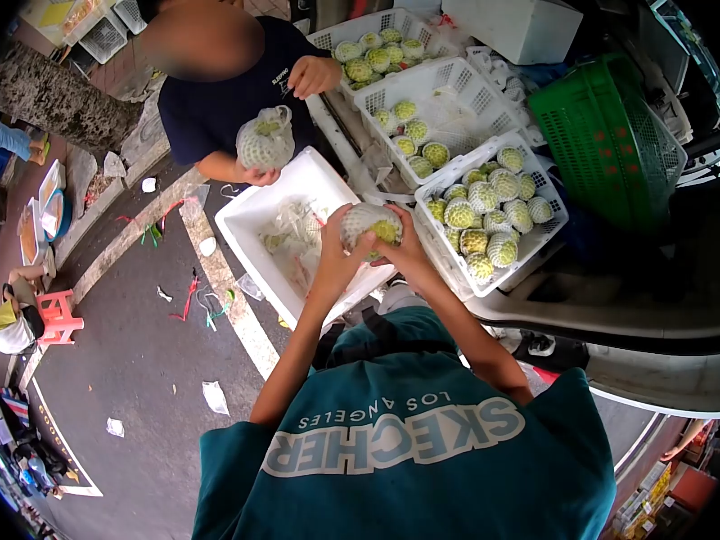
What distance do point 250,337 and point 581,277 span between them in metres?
1.470

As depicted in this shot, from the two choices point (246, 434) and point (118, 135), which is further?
point (118, 135)

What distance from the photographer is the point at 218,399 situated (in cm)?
125.8

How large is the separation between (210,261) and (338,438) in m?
1.347

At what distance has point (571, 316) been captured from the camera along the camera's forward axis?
1.724 ft

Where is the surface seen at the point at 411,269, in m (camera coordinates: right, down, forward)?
(0.070, -0.001, 0.374)

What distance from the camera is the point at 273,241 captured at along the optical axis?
1.078 metres

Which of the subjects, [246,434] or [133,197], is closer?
[246,434]

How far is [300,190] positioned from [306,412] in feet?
3.179

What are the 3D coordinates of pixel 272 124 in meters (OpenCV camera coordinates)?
(-0.138, -0.230, 0.377)

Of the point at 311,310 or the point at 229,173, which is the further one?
the point at 229,173

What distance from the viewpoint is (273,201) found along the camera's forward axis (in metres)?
0.931

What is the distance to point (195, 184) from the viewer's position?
51.59 inches

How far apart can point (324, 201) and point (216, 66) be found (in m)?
0.850

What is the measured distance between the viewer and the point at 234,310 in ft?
4.329

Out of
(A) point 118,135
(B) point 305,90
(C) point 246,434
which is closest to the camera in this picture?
(C) point 246,434

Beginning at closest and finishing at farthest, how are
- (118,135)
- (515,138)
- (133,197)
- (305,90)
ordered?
1. (305,90)
2. (515,138)
3. (118,135)
4. (133,197)

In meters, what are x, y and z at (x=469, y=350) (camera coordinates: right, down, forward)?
(0.152, 0.112, 0.351)

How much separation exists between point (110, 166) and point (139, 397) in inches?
59.58

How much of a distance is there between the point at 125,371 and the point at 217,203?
52.29 inches

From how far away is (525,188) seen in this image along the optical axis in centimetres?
78.0

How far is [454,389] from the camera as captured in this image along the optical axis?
0.273 metres

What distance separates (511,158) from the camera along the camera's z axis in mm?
753
